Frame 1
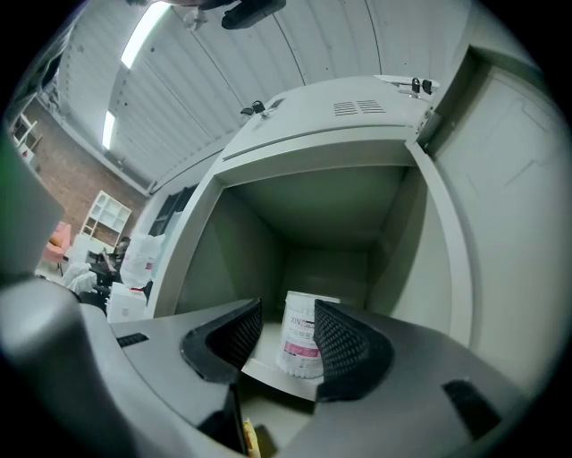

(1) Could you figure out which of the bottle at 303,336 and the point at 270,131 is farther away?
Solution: The point at 270,131
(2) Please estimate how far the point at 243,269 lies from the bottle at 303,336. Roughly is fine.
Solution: 22 cm
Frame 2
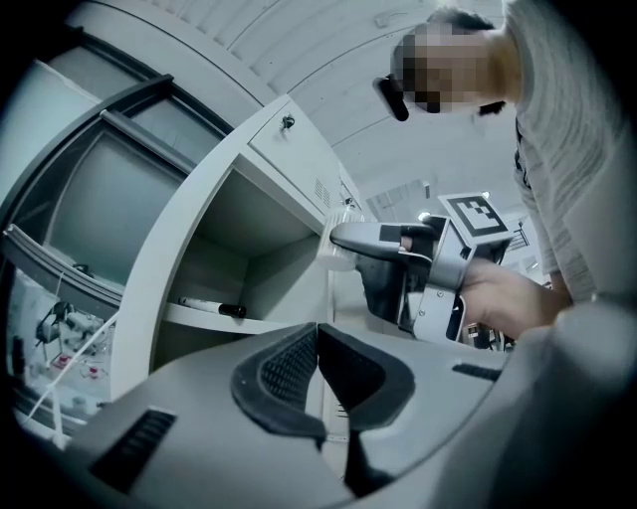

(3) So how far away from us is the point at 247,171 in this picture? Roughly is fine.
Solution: 21 cm
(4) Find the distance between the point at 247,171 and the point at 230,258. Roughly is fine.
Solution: 42 cm
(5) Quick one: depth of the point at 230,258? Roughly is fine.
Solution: 53 cm
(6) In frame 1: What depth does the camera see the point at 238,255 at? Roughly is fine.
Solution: 28 cm
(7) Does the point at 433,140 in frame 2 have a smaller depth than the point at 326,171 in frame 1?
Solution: Nope
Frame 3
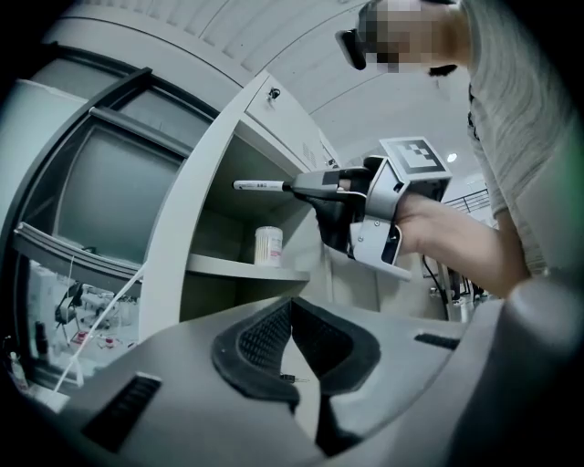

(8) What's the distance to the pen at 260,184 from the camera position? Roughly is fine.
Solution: 21 cm
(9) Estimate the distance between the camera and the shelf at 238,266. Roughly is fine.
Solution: 19 cm
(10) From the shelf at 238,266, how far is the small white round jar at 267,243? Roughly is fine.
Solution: 8 cm
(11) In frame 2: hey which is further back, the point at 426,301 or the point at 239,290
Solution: The point at 239,290
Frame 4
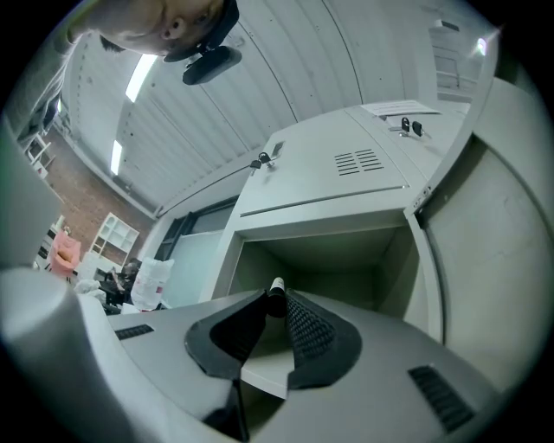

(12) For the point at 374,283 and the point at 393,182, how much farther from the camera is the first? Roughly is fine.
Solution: 22 cm
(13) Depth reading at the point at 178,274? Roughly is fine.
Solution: 162 cm
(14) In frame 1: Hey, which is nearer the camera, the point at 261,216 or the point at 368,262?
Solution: The point at 261,216
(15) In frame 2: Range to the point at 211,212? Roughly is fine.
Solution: 33 cm
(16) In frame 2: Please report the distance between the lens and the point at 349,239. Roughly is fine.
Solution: 15 cm
